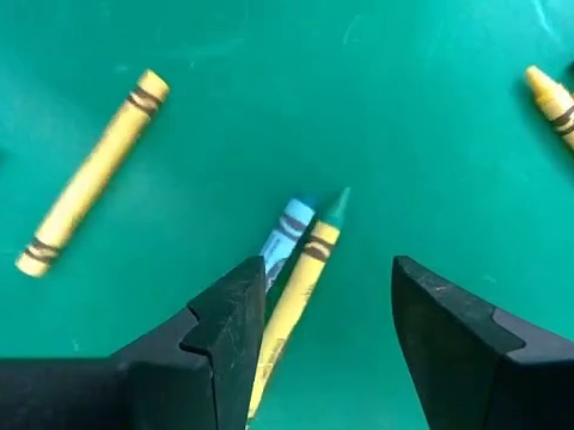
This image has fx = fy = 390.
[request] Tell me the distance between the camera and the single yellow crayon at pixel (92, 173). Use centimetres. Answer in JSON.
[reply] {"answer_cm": 13.4}
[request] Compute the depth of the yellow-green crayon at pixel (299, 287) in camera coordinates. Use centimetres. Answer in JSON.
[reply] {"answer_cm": 12.5}
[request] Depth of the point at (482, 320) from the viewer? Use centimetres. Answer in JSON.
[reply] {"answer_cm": 7.0}
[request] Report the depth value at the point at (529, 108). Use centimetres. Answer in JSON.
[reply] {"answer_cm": 12.9}
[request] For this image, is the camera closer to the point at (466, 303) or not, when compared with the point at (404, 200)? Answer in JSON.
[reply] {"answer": true}
